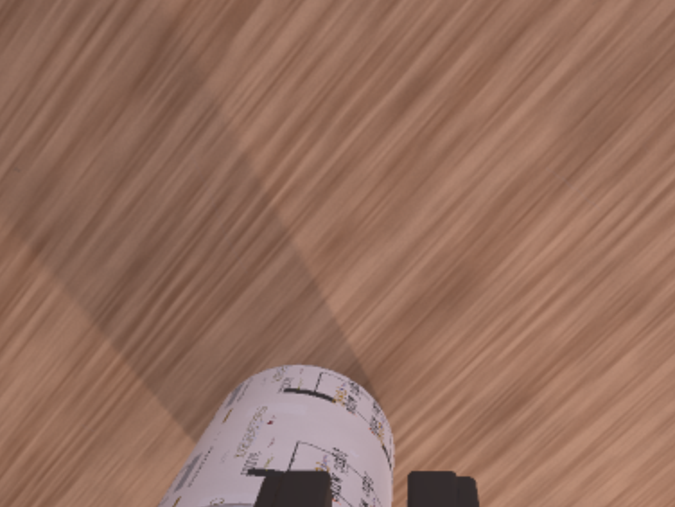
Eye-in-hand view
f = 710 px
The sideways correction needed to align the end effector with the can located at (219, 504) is 1.6 inches left.
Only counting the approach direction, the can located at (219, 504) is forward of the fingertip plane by 0.8 inches.
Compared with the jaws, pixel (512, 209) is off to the right.
